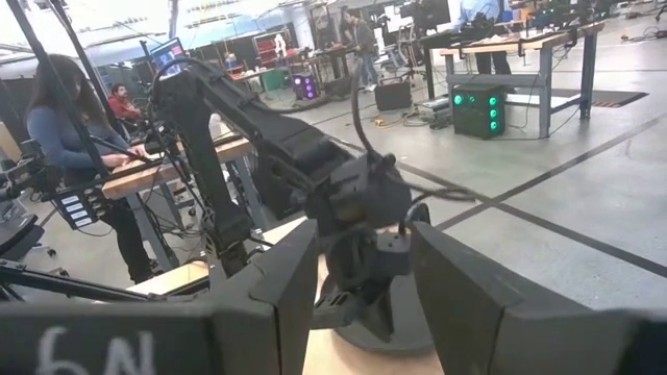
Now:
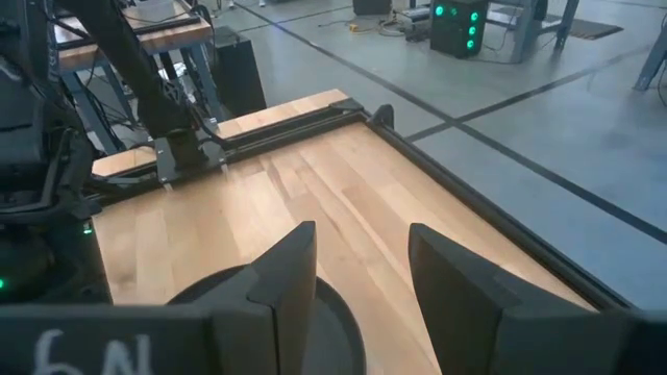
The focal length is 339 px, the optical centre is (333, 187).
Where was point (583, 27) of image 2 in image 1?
[605, 97]
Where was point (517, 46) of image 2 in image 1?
[541, 122]
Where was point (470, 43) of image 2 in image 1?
[493, 124]
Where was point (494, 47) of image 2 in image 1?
[519, 125]
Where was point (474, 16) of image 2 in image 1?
[492, 100]
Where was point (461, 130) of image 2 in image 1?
[500, 210]
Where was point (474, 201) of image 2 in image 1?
hidden
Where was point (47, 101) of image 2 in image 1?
moved
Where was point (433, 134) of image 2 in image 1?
[471, 217]
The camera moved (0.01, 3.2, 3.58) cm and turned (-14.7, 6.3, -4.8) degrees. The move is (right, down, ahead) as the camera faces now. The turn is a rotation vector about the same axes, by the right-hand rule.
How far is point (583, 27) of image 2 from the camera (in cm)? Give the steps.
In image 1: (605, 97)
Lens distortion: small
Corrected for the turn = (605, 97) rotated by (14.7, -6.3, 4.8) degrees = (580, 30)
Disparity in x = 580 - 583 = -3 px, too small to triangulate
Depth ~ 347.5 cm
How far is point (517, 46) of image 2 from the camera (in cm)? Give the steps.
In image 1: (541, 122)
Lens distortion: small
Corrected for the turn = (541, 122) rotated by (14.7, -6.3, 4.8) degrees = (515, 49)
Disparity in y = 49 - 46 = 3 px, too small to triangulate
Depth ~ 295.6 cm
